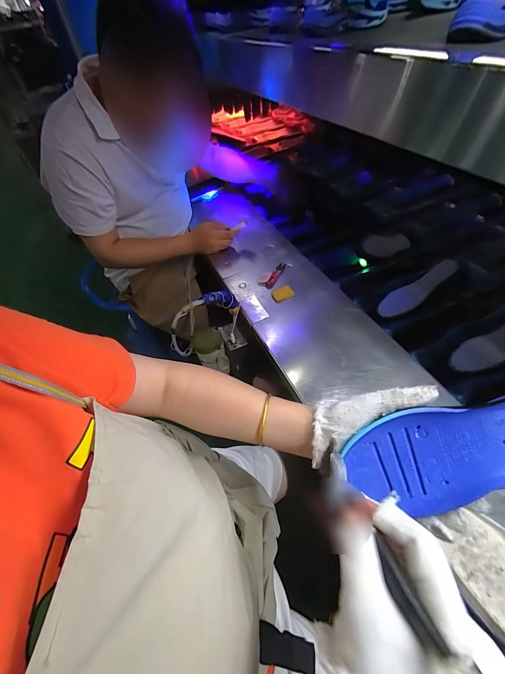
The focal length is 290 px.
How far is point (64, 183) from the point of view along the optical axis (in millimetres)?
700

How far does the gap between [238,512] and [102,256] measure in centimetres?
75.5

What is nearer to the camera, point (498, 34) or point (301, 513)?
point (498, 34)

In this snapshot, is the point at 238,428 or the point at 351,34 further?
the point at 351,34

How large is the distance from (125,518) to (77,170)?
2.641 ft

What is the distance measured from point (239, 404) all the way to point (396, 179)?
1272 millimetres

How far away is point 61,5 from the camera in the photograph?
3.478 feet

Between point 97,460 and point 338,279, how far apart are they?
2.500ft

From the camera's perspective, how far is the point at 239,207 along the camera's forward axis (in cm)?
109.7

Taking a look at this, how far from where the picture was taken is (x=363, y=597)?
0.589 feet

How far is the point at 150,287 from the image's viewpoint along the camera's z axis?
3.159ft

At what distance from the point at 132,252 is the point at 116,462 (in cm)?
76.4

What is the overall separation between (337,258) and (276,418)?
27.44 inches

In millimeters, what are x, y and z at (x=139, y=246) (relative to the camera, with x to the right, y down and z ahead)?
(-326, -261, 834)

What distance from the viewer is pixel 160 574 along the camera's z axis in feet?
0.576

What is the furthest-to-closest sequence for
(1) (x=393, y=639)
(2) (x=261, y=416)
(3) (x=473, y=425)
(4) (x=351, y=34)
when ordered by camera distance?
1. (4) (x=351, y=34)
2. (2) (x=261, y=416)
3. (3) (x=473, y=425)
4. (1) (x=393, y=639)

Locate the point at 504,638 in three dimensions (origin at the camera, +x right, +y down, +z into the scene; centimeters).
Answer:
(27.2, 32.6, 32.2)

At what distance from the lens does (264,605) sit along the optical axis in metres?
0.331

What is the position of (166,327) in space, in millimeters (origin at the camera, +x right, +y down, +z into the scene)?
(-305, -35, 1025)

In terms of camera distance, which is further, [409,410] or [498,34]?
[498,34]

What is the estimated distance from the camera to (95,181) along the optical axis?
73.1 cm

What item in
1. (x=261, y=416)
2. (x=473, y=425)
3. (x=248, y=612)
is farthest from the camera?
(x=261, y=416)

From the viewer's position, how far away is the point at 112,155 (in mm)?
731
